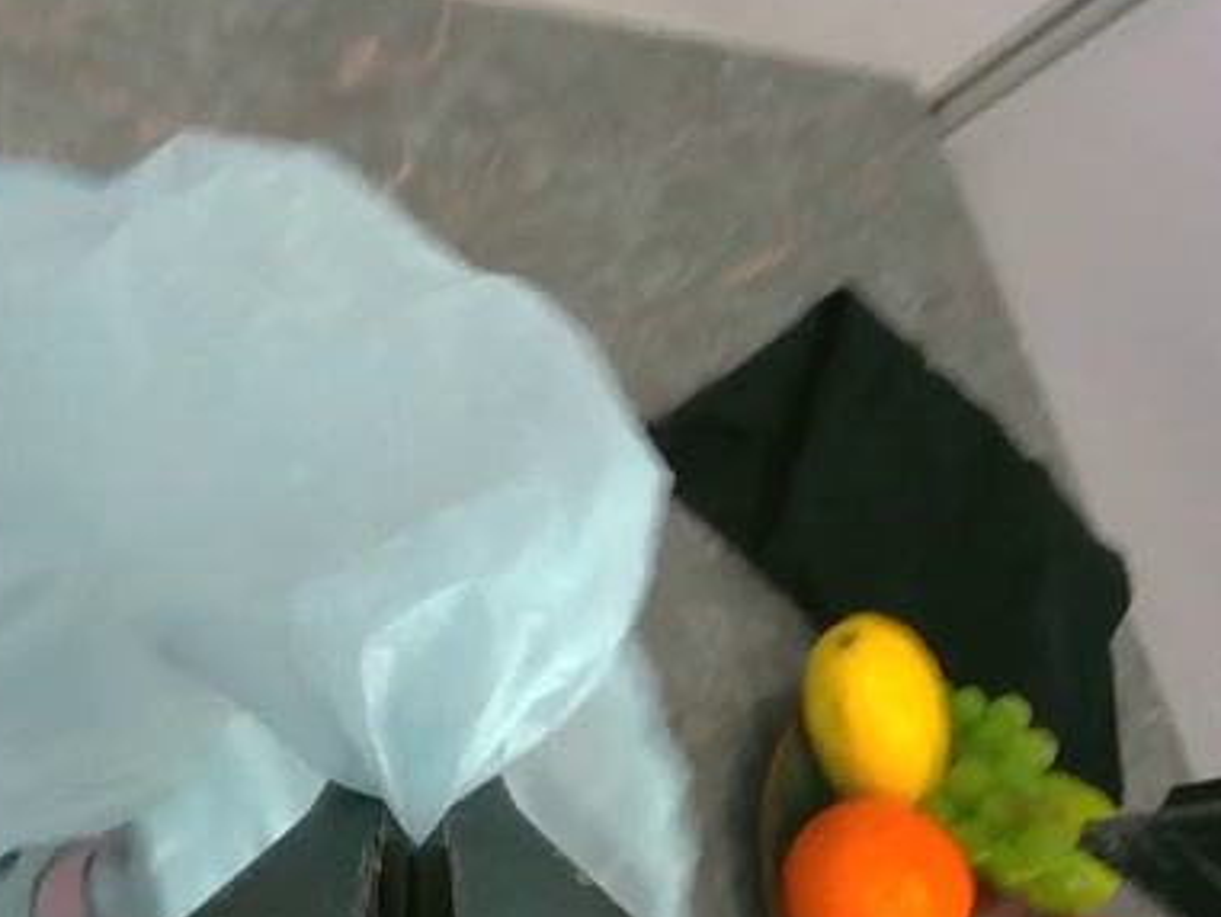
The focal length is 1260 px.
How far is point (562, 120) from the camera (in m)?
0.657
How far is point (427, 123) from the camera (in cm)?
60.3
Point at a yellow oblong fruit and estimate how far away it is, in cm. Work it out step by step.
Location: (879, 732)
Opposite edges: (876, 617), (876, 793)
Span in the image = 793 - 617 = 176 px
Physical span: about 7.7 cm
Depth = focal length * physical span / span in the image = 1260 * 7.7 / 176 = 55.1 cm
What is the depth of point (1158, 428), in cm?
82.3
